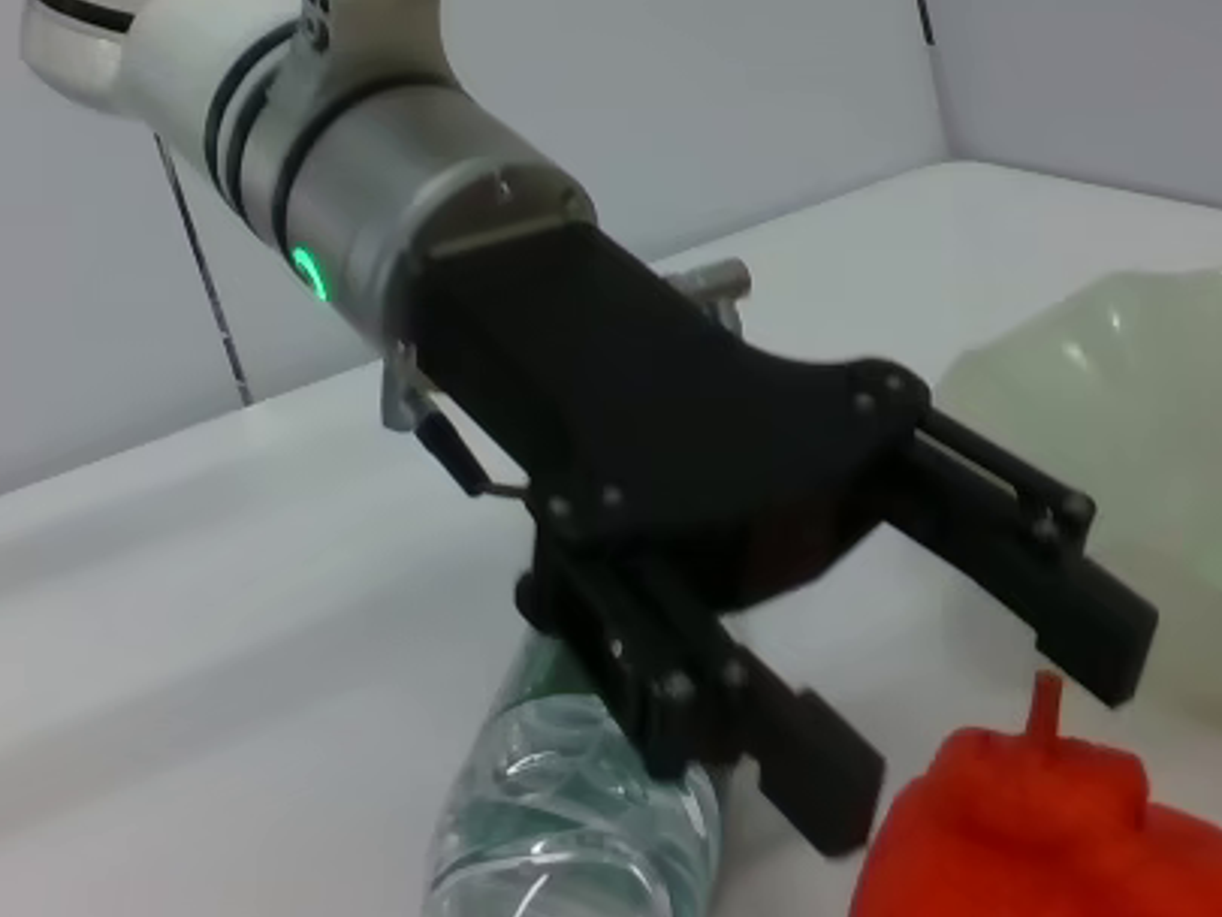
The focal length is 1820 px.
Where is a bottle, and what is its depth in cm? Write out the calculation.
Location: (571, 864)
Edge pixels: (447, 801), (720, 833)
Apparent span = sqrt((720 - 447)^2 + (833 - 801)^2) = 275 px
Real span: about 6.0 cm
Depth = focal length * real span / apparent span = 1820 * 6.0 / 275 = 39.7 cm
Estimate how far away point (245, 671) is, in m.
0.619
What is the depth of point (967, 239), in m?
0.872
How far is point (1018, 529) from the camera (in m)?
0.336
